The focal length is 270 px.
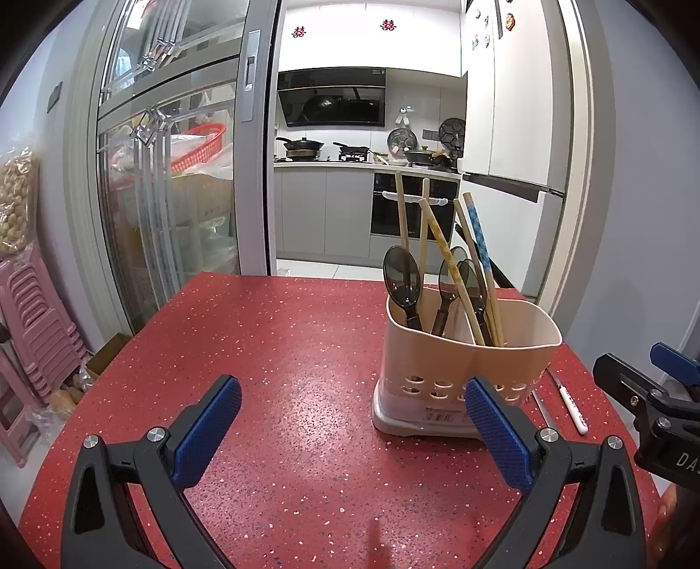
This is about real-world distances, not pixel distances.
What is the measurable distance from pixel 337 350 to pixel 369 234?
66.14 inches

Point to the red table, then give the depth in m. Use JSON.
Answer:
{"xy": [280, 350], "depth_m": 0.357}

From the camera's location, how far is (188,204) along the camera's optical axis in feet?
1.960

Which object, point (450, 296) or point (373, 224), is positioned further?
point (373, 224)

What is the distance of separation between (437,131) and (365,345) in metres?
2.271

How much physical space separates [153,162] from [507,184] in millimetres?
1016

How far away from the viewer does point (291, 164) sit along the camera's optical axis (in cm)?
177.8

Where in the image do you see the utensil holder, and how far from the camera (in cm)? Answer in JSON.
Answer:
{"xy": [464, 372], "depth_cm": 19.3}

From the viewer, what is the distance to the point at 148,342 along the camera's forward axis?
33.7 centimetres

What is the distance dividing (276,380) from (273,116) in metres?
0.509

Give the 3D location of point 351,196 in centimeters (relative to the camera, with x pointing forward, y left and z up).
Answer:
(183.4, 1.2, 73.2)

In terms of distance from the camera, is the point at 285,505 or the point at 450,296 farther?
the point at 450,296

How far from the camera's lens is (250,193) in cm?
49.5

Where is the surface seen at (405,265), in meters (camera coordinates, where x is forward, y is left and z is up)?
(0.227, -0.045, 0.029)

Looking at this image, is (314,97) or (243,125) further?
(314,97)

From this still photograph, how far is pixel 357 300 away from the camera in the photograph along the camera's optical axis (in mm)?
495

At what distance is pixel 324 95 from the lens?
1850 mm

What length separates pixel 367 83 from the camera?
1604 mm

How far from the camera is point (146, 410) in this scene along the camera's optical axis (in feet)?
0.762
